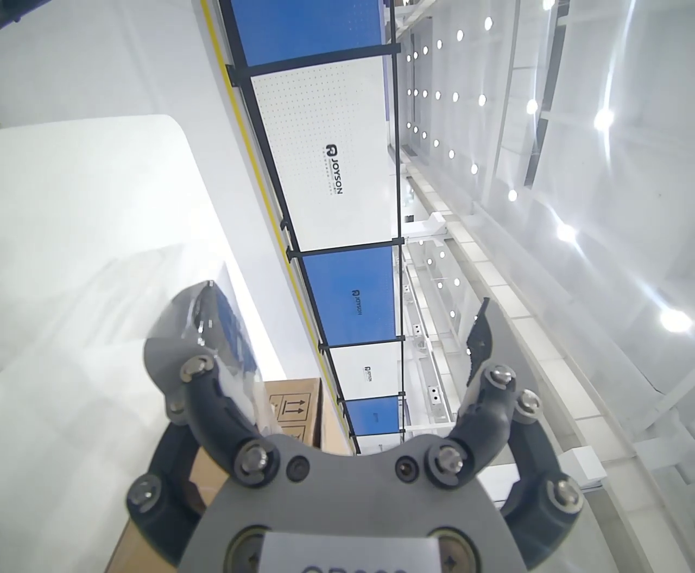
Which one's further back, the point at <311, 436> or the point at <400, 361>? the point at <400, 361>
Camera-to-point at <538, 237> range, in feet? 26.4 feet
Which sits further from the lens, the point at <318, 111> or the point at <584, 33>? the point at <584, 33>
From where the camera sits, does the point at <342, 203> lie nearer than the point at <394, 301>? yes
